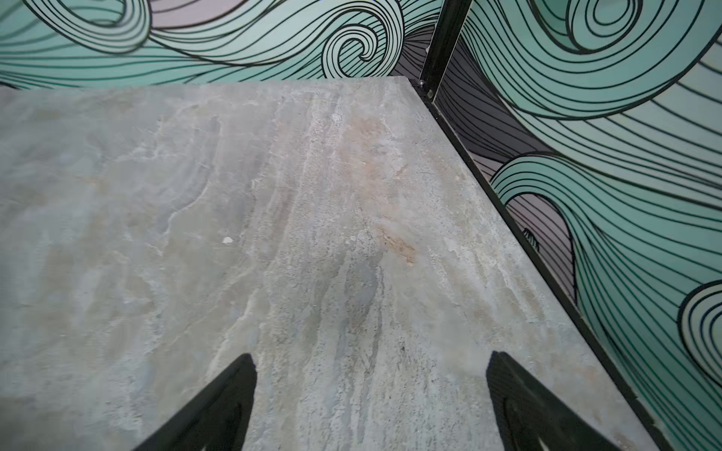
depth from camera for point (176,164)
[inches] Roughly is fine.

roughly 11 inches

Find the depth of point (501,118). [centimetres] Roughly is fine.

roughly 39 centimetres

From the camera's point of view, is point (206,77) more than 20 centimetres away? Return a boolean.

true

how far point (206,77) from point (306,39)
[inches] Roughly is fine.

roughly 6 inches

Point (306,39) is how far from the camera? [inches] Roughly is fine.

roughly 15 inches

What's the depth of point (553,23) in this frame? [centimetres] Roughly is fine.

roughly 30 centimetres

